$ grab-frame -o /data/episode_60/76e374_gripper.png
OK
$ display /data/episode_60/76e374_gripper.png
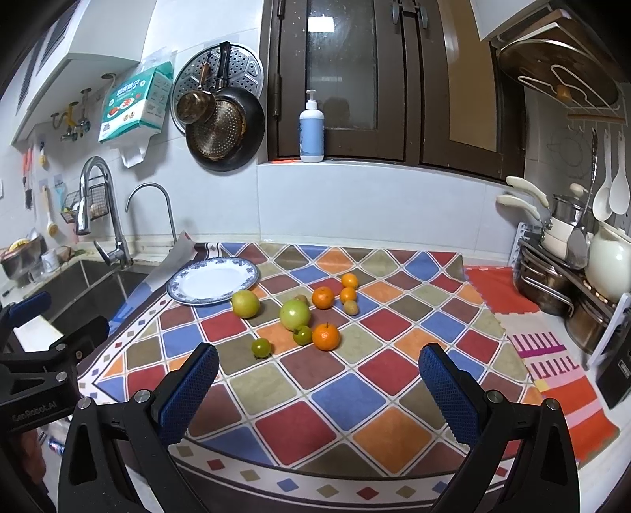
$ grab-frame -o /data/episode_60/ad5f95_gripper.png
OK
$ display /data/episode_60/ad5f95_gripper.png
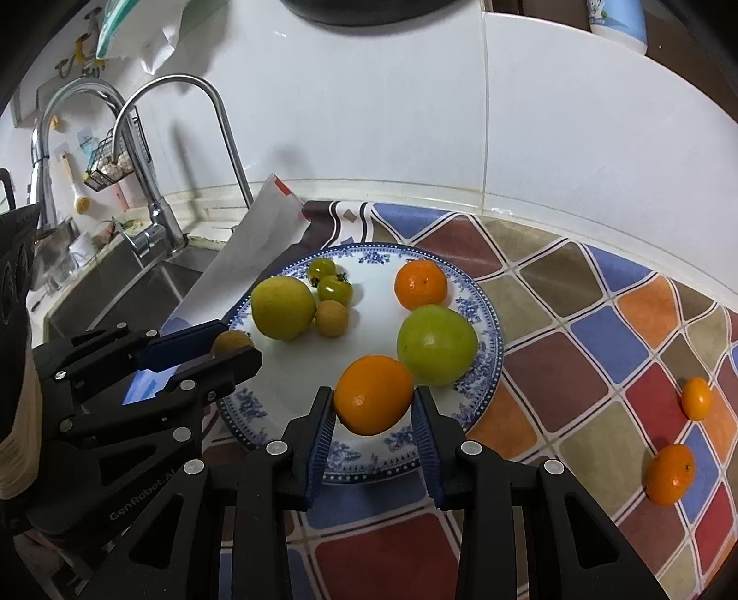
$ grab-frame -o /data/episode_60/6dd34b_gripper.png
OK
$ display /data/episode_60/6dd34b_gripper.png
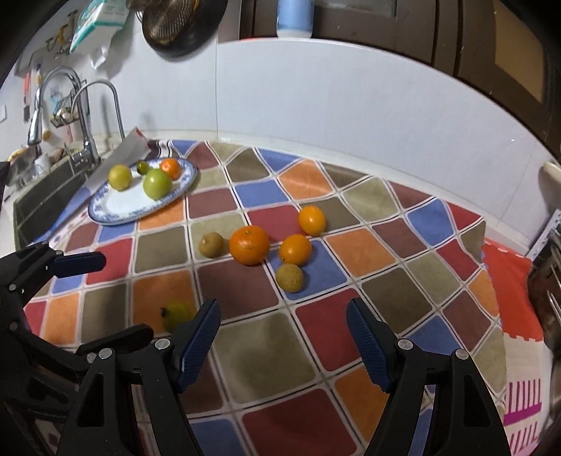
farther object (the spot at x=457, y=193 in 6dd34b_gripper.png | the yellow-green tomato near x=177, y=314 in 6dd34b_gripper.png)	the spot at x=457, y=193 in 6dd34b_gripper.png
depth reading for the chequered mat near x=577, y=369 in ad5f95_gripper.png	0.17 meters
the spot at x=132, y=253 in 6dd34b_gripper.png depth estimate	0.22 meters
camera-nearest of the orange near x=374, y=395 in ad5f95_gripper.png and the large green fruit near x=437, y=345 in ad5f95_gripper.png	the orange
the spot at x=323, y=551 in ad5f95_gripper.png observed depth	0.11 meters
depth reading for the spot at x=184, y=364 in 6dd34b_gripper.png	0.07 meters
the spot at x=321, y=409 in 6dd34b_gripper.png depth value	0.13 meters
